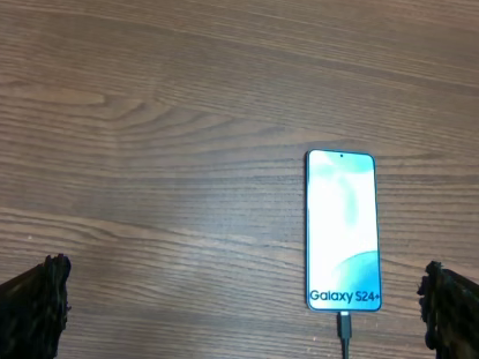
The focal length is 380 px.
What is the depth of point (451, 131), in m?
0.44
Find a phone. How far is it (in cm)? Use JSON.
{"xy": [344, 260], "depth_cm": 36.6}
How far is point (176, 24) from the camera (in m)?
0.41
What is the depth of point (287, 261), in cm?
36.3
